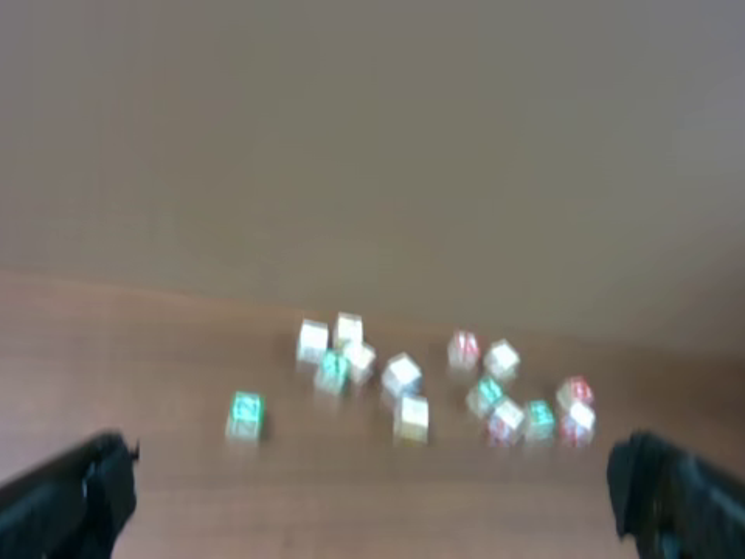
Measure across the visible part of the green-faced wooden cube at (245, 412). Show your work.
Actual span ~ 4.4 cm
Edges: (243, 438), (248, 393)
Span in the image = sqrt((248 - 243)**2 + (438 - 393)**2) = 45 px
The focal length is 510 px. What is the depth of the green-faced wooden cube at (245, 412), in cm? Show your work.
Distance from the camera = focal length * actual span / span in the image = 510 * 4.4 / 45 = 49.9 cm
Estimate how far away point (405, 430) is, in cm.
53.5
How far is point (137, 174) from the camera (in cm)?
50.0
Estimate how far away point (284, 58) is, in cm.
44.6
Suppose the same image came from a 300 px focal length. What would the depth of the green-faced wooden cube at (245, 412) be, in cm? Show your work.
Distance from the camera = focal length * actual span / span in the image = 300 * 4.4 / 45 = 29.3 cm
